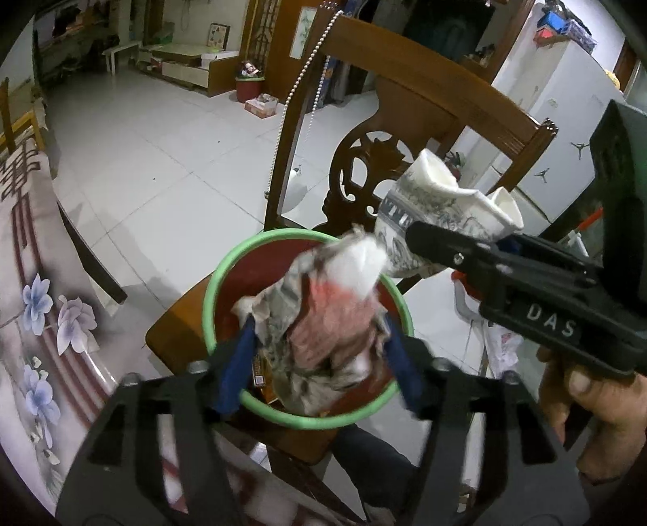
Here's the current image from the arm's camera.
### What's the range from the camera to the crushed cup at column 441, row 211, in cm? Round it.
11 cm

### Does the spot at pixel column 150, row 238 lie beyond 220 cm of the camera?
no

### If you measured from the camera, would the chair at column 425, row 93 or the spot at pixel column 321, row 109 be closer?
the chair at column 425, row 93

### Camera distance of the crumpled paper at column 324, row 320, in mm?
113 mm

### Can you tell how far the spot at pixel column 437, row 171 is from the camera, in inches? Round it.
4 in

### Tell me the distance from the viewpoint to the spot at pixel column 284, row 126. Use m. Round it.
0.40 m

